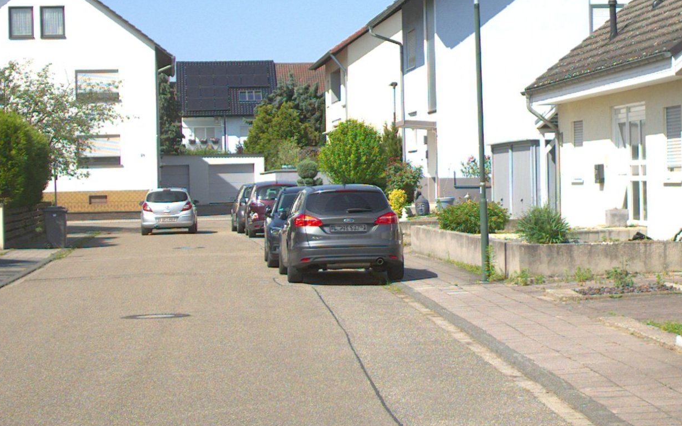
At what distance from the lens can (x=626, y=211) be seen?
33999 mm

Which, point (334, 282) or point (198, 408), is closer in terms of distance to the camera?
point (198, 408)

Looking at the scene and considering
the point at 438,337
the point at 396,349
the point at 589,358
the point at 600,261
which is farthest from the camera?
the point at 600,261

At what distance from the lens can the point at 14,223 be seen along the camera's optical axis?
4760 centimetres

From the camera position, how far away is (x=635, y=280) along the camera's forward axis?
23529 mm

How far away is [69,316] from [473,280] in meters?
7.25

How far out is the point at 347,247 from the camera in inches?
1105

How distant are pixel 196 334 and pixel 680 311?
17.0 ft

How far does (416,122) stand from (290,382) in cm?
5478

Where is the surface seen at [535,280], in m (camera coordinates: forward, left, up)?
(25.97, -2.67, -0.93)

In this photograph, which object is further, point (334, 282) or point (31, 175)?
point (31, 175)

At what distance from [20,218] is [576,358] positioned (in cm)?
3359

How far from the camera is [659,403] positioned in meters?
12.5

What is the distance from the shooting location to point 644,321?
60.9 ft

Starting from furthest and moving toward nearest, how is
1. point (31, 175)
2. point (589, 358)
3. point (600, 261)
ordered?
point (31, 175)
point (600, 261)
point (589, 358)

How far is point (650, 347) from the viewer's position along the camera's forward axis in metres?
16.3

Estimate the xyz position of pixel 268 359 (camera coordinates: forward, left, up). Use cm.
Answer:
(1614, 62, -124)

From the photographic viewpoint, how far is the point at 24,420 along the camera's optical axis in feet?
40.0

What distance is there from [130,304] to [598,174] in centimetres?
1719

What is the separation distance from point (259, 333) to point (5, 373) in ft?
12.6

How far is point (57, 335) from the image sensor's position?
63.0 ft

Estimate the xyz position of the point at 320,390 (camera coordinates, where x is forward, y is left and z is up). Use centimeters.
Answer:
(1377, 15, -129)

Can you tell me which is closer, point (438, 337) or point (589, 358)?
point (589, 358)
